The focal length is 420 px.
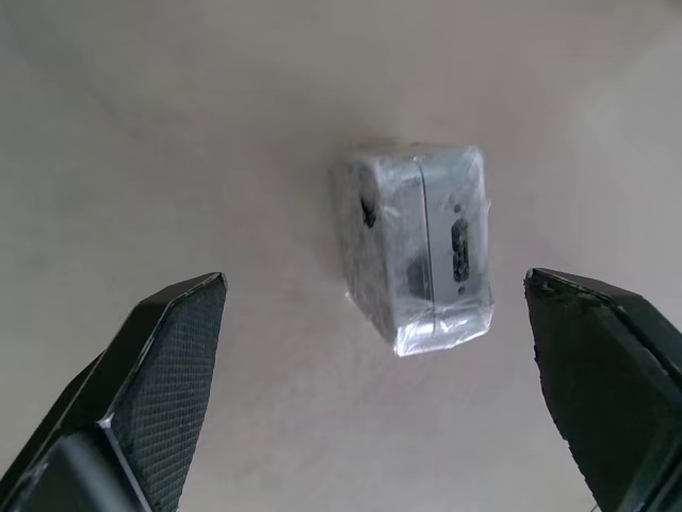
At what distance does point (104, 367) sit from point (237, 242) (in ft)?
0.184

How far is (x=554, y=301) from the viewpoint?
8.7cm

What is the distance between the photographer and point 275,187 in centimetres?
11.3

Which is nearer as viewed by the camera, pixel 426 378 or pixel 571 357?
pixel 571 357

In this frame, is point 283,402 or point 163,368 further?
point 283,402

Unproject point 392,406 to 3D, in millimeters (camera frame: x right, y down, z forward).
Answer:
(18, 49, 136)

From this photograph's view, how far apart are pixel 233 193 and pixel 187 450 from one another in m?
0.063

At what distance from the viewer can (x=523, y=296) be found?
0.128 meters

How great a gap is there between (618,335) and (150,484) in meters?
0.076

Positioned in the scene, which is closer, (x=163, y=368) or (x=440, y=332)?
(x=163, y=368)

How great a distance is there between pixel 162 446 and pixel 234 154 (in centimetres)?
7.1

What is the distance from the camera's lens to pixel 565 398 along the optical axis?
3.22 inches

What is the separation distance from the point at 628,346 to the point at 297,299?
7.9 cm

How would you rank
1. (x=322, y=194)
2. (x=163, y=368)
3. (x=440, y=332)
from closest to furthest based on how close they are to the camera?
(x=163, y=368)
(x=440, y=332)
(x=322, y=194)

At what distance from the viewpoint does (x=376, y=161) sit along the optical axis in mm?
91

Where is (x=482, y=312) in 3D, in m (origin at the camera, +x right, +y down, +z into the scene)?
(0.033, 0.013, 0.094)

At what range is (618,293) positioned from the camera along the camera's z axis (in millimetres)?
73

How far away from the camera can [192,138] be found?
0.346ft

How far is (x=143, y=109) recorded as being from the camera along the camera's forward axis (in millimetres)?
102

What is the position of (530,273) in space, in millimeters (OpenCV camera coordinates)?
(47, 5, 101)

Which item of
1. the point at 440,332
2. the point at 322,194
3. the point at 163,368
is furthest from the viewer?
the point at 322,194

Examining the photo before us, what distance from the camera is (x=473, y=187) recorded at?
0.289ft

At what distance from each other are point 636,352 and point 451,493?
0.109 meters
